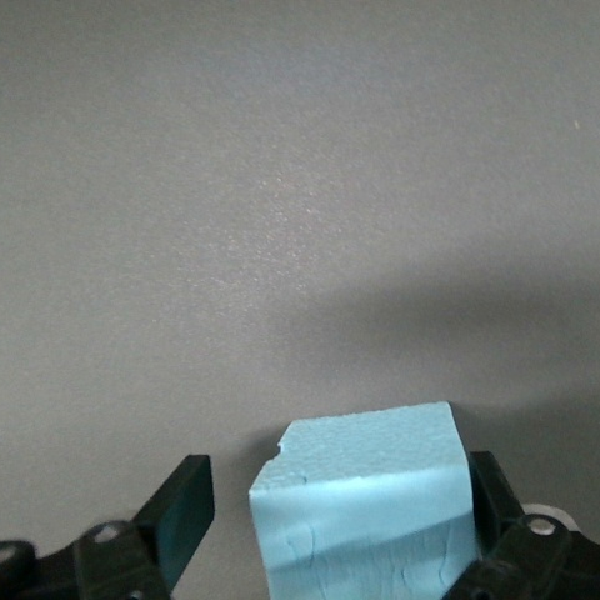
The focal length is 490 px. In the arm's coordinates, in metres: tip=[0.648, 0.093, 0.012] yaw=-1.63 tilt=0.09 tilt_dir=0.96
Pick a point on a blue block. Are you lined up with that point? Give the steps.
Blue block: at (366, 506)
Spot straight below the gripper: (342, 488)
Offset right in the picture ≈ 0.012 m
Offset up in the picture ≈ 0.014 m (measured parallel to the ground, though from here the point appears below the landing spot)
Picture right, in the arm's axes = (cos(yaw), sin(yaw)) = (cos(-1.63), sin(-1.63)) = (-0.059, -0.998)
Picture up, in the arm's axes = (-sin(yaw), cos(yaw)) = (0.998, -0.059)
Move = offset right · picture right + offset up · picture up = 0.012 · (-0.059, -0.998) + 0.014 · (0.998, -0.059) = (0.013, -0.013) m
Goal = tip + move = (0.648, 0.093) + (0.013, -0.013) = (0.661, 0.080) m
Distance to move = √(0.013² + (-0.013)²) = 0.018 m
Lined up (within 0.02 m)? 0.018 < 0.02, so yes
